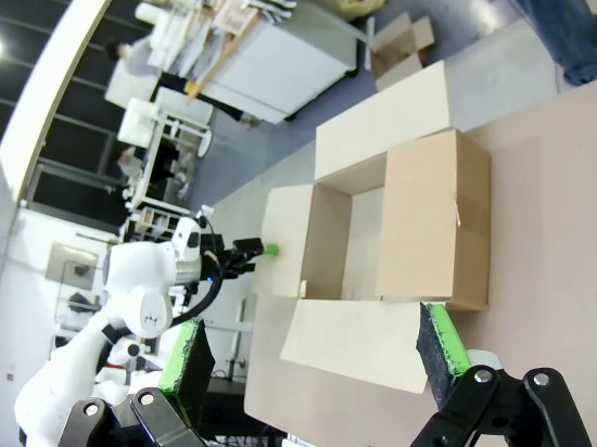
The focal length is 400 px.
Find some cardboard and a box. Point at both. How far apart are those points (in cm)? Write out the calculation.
Cardboard: at (359, 341), depth ≈ 59.1 cm
Box: at (398, 42), depth ≈ 215.9 cm
Difference in the image plane ≈ 141.1 cm
Depth difference = 215.9 − 59.1 = 156.8 cm
Total distance = √(difference in the image plane² + depth difference²) = √(141.1² + 156.8²) = 210.9 cm
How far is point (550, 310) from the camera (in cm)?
43.9
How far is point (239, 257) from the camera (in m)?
0.771
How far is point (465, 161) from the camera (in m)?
0.530
